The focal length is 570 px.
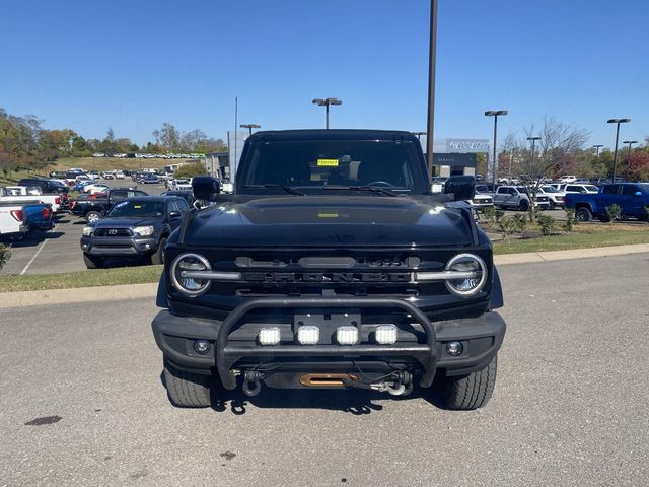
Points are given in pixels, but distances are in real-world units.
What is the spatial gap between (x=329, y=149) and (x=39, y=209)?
15.4m

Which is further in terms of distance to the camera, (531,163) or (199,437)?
(531,163)

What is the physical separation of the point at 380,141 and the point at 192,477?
3136mm

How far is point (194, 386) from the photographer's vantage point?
386 cm

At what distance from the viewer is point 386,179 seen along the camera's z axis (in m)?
4.86

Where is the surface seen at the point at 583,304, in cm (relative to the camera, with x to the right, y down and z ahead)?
(332, 79, 728)

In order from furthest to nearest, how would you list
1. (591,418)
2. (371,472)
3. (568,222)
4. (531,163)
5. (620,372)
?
(531,163), (568,222), (620,372), (591,418), (371,472)

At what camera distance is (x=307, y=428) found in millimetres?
3746

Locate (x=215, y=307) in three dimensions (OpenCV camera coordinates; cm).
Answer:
(-63, 37, 326)

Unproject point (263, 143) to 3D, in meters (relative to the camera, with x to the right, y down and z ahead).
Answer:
(-0.55, -0.89, 5.07)

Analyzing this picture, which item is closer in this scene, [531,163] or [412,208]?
[412,208]

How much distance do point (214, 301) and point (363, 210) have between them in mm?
1169

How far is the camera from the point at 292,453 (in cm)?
343

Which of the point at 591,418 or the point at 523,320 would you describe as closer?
the point at 591,418

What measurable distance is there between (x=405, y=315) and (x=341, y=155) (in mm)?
2086

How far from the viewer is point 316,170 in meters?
4.87

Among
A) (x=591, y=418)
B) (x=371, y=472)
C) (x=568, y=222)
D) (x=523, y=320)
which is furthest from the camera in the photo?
(x=568, y=222)

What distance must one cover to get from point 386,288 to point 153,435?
1811mm

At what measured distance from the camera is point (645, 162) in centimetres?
6819

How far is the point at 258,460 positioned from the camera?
11.0 feet

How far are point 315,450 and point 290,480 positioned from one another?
35cm

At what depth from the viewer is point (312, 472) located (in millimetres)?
3207

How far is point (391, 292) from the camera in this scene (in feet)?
10.6
